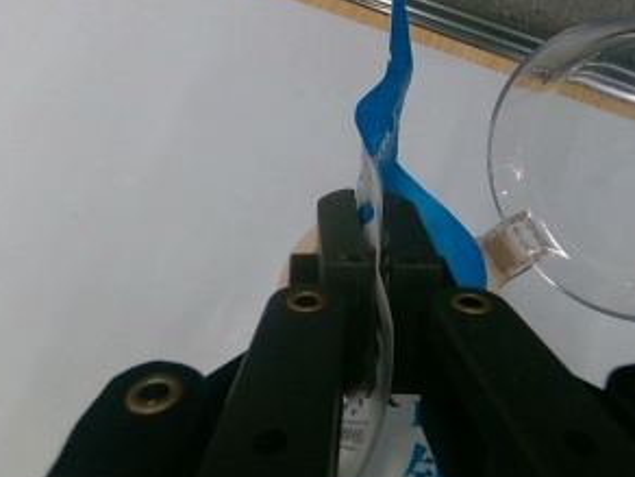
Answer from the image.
distance camera to the surface at (x=140, y=14):
31.5 centimetres
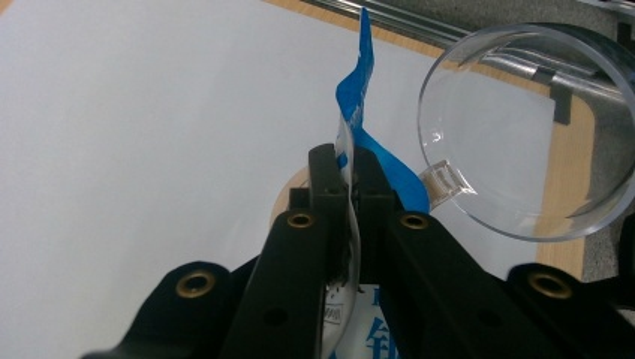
distance camera to the surface at (x=438, y=249):
7.0 centimetres
